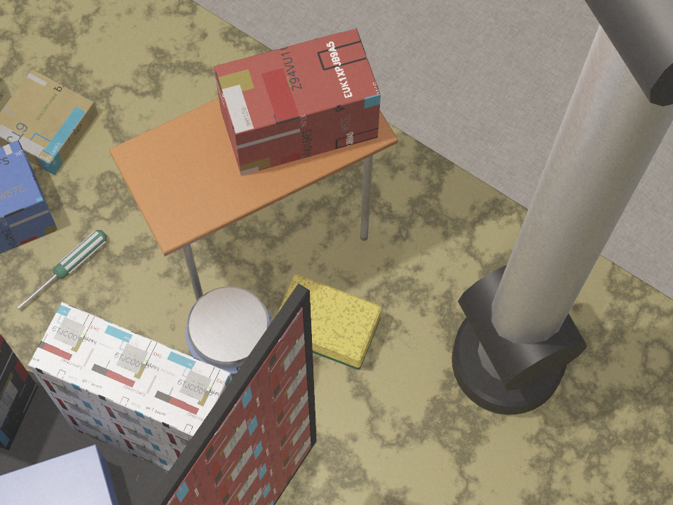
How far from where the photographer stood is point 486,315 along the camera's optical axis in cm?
120.7

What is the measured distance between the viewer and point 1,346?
118.5 centimetres

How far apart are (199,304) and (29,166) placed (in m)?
0.237

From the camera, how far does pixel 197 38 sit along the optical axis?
1463 mm

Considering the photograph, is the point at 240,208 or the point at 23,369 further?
the point at 23,369

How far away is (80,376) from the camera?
1114 millimetres

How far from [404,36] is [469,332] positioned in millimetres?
1287

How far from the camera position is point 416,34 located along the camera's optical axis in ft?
8.241

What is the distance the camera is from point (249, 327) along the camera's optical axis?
1.216m

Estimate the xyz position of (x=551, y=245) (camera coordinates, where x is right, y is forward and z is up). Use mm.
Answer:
(153, 997, 5)

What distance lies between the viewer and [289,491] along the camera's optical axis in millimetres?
1289

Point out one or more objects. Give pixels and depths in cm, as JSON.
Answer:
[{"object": "screwdriver", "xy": [73, 259], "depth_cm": 135.7}, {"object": "sponge", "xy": [338, 322], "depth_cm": 131.4}]

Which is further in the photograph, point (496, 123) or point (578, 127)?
point (496, 123)

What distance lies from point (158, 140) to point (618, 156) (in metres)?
0.459

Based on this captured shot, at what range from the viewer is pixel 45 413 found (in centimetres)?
131.5

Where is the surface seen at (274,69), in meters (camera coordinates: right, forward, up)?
(-0.049, 1.115, 0.145)

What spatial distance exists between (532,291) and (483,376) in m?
0.229

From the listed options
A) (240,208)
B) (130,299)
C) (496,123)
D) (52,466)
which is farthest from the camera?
(496,123)
